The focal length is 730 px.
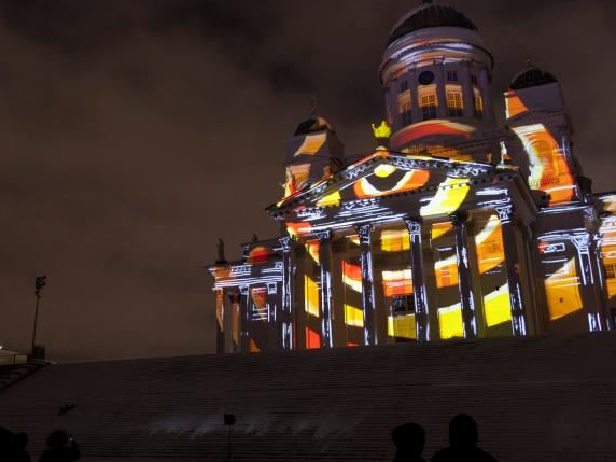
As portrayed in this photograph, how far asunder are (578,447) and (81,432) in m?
18.1

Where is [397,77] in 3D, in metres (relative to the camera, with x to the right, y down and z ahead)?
(7.58, -13.22, 63.72)

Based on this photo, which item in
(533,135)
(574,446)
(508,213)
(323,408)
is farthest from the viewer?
(533,135)

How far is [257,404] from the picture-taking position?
29801 mm

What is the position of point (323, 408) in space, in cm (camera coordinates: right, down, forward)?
(53, 671, 2844)

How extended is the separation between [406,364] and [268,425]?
28.0 feet

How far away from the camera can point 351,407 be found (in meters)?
28.2

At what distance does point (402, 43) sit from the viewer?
208ft

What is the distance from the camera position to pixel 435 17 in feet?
212

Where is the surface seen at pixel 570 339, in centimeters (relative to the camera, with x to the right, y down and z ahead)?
(1130, 469, 3402)

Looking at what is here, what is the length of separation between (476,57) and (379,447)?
45.6 m

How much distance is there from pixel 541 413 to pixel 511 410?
3.26 ft

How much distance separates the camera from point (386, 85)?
2566 inches

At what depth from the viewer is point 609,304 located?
2018 inches

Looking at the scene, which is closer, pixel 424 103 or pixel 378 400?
pixel 378 400

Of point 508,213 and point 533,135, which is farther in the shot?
point 533,135

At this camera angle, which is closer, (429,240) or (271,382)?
(271,382)

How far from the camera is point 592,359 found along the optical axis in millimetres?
31035

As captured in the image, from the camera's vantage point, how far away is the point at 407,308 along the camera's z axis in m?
51.8

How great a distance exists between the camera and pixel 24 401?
34009 millimetres

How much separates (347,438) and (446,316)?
2621 cm

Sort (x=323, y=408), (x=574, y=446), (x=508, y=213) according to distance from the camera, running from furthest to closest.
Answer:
(x=508, y=213), (x=323, y=408), (x=574, y=446)

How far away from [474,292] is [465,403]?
19.5 meters
